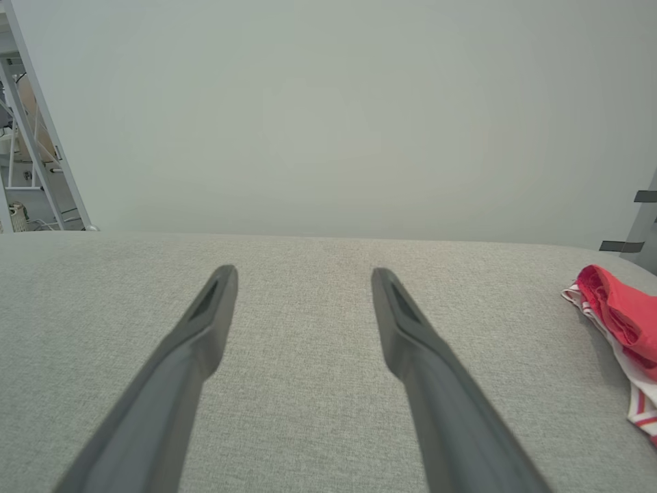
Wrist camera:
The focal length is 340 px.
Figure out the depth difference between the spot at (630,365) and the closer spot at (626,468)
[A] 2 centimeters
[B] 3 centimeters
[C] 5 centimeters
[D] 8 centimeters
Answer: [C] 5 centimeters
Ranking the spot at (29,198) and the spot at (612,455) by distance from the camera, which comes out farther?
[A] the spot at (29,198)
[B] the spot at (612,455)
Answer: [A] the spot at (29,198)
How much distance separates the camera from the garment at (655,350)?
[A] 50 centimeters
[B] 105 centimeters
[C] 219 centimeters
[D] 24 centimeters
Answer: [D] 24 centimeters
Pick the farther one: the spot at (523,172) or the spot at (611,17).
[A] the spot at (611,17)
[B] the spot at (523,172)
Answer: [B] the spot at (523,172)
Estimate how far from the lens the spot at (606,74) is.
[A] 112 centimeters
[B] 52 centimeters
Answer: [B] 52 centimeters
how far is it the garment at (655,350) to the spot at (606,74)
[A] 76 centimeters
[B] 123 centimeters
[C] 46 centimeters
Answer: [C] 46 centimeters
